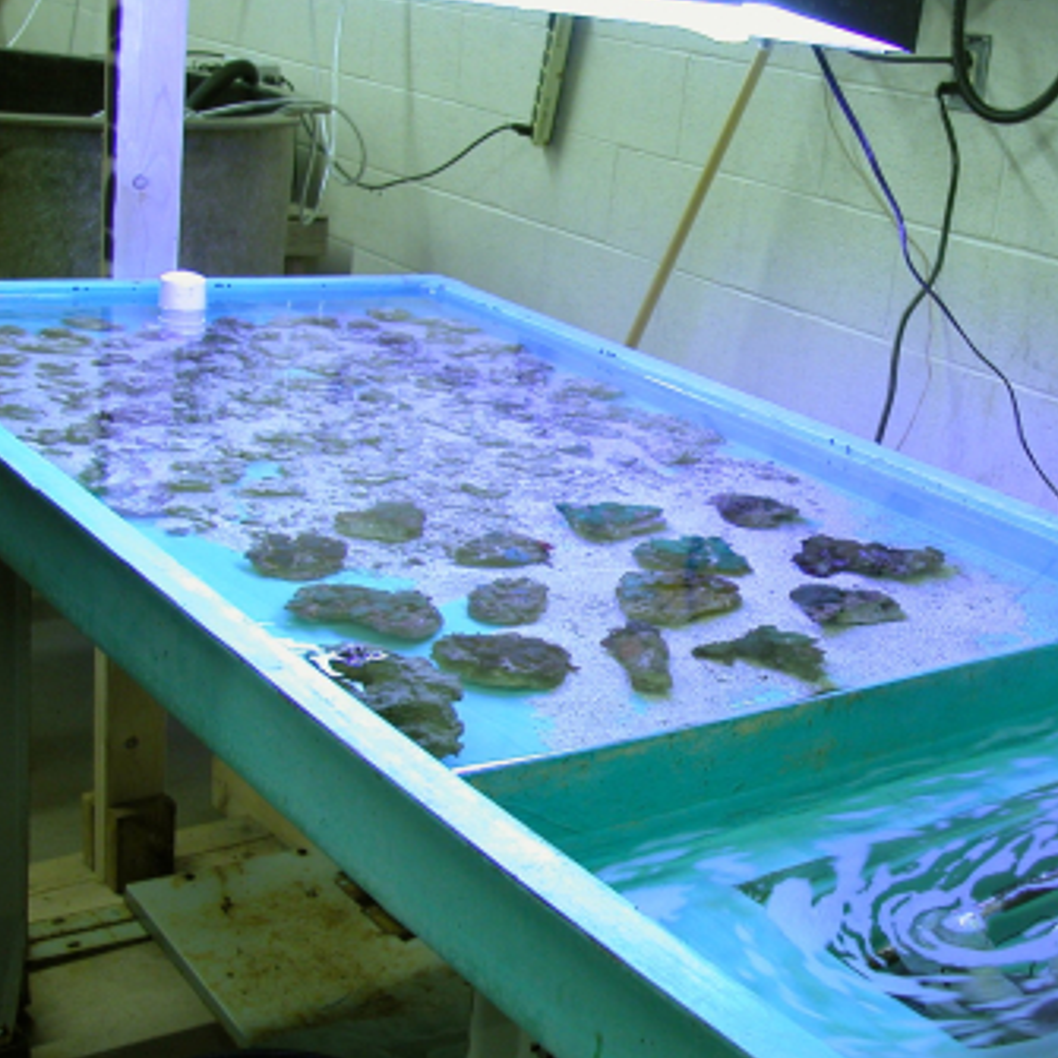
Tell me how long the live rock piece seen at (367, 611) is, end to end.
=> 17.4 cm
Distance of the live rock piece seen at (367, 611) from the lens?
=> 253.4 cm
